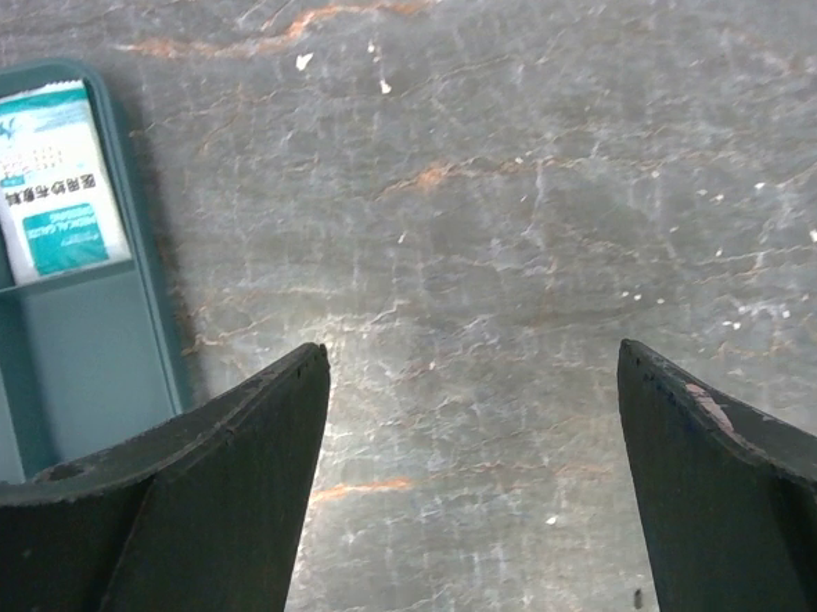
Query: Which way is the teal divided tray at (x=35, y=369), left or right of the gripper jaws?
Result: left
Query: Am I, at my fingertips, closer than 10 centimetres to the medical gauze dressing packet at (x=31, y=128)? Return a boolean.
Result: false
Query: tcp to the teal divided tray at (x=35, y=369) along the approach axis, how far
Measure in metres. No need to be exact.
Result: 0.08 metres
